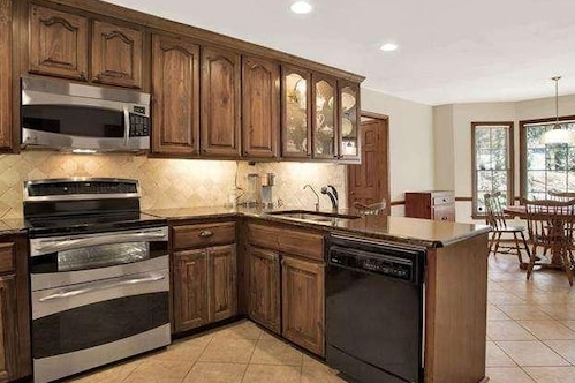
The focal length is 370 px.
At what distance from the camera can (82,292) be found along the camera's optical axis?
2.37 meters

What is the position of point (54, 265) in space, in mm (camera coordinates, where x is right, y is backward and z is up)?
(-1354, -2297, -430)

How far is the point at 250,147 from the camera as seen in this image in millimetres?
3482

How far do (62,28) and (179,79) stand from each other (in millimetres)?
819

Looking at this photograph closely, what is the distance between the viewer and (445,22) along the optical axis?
285cm

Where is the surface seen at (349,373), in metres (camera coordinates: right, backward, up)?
(0.37, -2.22, -1.06)

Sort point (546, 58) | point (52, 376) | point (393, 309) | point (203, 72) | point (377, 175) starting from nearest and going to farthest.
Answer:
point (393, 309), point (52, 376), point (203, 72), point (546, 58), point (377, 175)

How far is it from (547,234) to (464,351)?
3.30m

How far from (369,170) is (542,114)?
3085mm

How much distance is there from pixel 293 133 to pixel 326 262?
1834 mm

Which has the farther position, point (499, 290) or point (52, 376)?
point (499, 290)

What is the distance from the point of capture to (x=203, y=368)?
98.4 inches

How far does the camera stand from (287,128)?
148 inches

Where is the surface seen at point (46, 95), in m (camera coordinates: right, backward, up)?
(-1.54, -2.48, 0.62)

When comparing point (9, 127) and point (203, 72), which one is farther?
point (203, 72)

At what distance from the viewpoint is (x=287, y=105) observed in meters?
3.75

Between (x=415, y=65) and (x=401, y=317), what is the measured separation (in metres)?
3.08

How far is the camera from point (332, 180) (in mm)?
4605

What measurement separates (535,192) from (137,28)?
632 centimetres

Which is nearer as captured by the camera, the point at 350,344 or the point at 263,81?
the point at 350,344

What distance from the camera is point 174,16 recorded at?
284cm

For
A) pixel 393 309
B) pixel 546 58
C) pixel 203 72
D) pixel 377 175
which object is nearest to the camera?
pixel 393 309

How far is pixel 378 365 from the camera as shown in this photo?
2041mm
